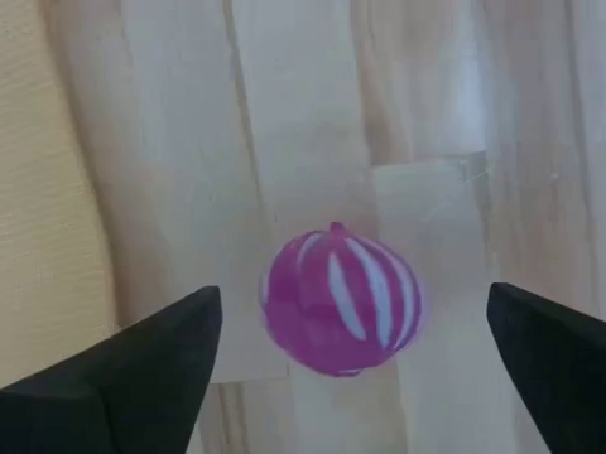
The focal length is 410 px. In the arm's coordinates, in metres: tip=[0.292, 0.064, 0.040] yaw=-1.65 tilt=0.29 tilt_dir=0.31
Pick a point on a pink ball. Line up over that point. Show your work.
Pink ball: pixel (342, 298)
Spot straight below the gripper: (358, 293)
Offset right in the picture ≈ -0.004 m
Offset up in the picture ≈ -0.001 m
Picture right, in the arm's axes = (cos(yaw), sin(yaw)) = (cos(-1.65), sin(-1.65)) = (-0.079, -0.997)
Picture up, in the arm's axes = (-sin(yaw), cos(yaw)) = (0.997, -0.079)
Move = offset right * picture right + offset up * picture up = -0.004 * (-0.079, -0.997) + (-0.001) * (0.997, -0.079) = (-0.001, 0.004) m
Target = tip + move = (0.292, 0.064) + (-0.001, 0.004) = (0.291, 0.068) m
Length of the move = sqrt((-0.001)^2 + 0.004^2) = 0.004 m
Lined up before the move (within 0.02 m)? 0.004 < 0.02, so yes
